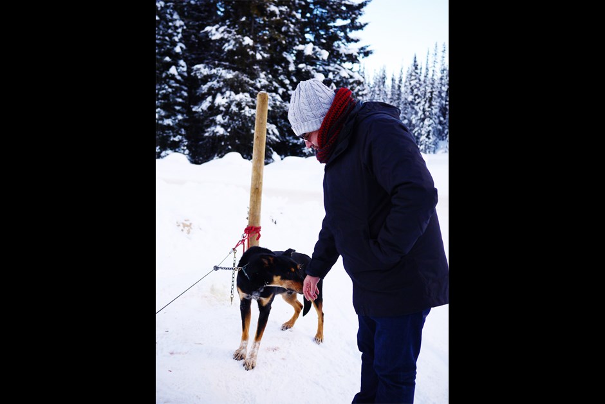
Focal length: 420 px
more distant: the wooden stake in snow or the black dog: the wooden stake in snow
